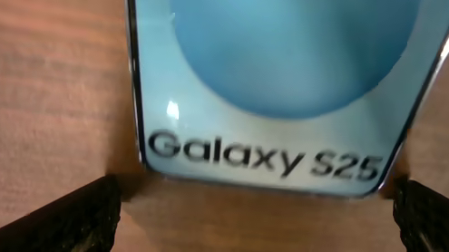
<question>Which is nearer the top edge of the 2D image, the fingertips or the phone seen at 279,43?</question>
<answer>the phone seen at 279,43</answer>
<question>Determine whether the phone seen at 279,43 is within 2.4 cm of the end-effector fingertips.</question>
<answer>no</answer>
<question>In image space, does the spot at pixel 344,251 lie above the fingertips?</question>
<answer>no</answer>
